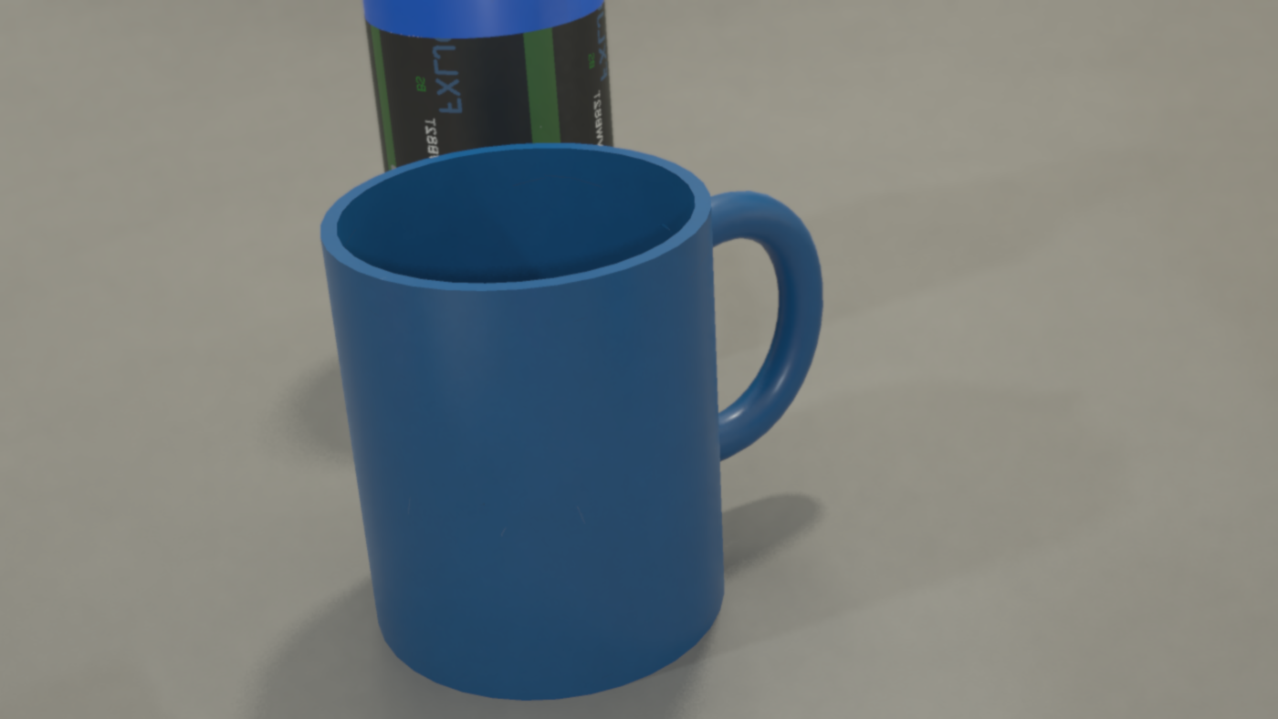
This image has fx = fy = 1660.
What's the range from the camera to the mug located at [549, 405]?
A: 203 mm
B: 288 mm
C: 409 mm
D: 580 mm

B

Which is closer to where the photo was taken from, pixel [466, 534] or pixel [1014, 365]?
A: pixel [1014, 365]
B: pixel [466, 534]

B

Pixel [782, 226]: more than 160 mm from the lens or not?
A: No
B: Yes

B

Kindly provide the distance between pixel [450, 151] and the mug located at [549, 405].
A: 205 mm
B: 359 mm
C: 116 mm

C

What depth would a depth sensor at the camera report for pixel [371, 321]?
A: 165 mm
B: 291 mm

B

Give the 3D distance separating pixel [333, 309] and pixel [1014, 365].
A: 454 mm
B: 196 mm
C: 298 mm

B

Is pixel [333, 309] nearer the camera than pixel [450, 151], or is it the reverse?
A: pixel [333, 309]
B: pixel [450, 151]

A

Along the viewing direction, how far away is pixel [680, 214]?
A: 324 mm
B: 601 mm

A

